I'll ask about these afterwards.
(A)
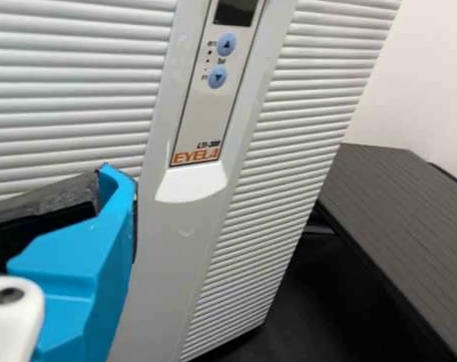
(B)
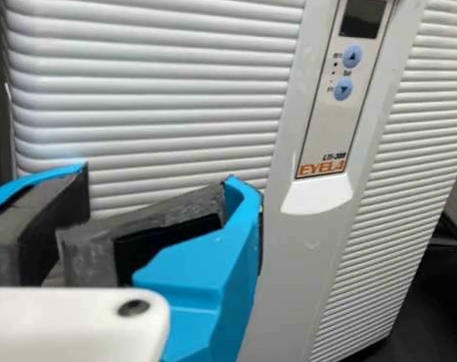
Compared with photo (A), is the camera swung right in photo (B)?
no
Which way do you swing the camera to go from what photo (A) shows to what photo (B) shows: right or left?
left
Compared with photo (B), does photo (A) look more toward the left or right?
right
